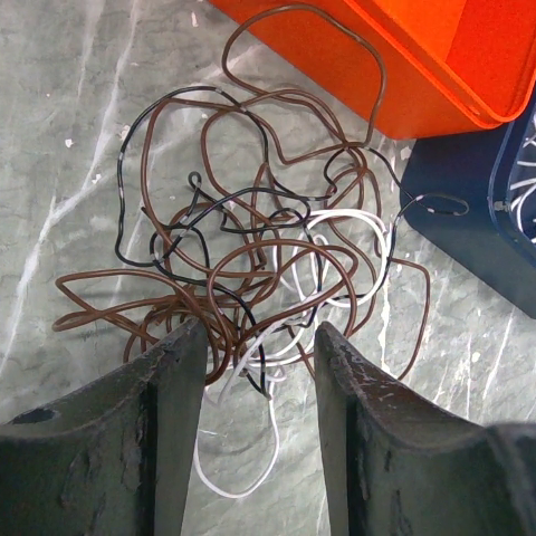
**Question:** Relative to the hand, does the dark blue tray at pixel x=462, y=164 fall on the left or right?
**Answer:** right

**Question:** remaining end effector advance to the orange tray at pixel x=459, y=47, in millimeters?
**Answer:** ~168 millimeters

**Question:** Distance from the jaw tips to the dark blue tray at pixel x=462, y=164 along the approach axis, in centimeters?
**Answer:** ~9.9 centimeters

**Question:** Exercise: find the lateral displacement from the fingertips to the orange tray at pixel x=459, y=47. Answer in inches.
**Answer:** 3.9 inches to the right

